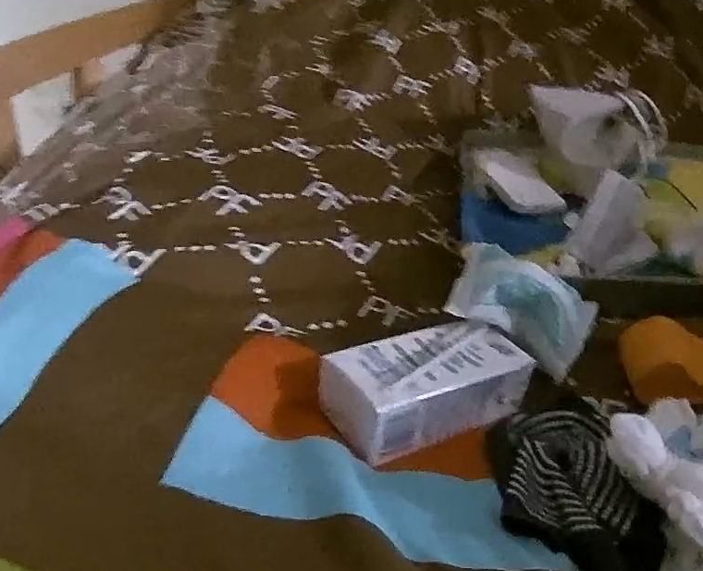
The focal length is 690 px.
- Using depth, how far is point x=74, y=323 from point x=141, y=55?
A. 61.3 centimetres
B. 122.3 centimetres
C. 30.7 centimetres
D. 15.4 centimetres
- A.
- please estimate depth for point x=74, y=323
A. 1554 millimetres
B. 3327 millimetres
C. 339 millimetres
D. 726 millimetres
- C.
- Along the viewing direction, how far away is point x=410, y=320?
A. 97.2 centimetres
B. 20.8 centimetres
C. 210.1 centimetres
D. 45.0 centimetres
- D.
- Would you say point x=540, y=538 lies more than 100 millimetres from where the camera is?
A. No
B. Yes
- B.
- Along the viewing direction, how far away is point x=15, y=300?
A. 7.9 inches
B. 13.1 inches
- B.
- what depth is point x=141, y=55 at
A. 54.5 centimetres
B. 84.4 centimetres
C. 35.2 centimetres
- B.
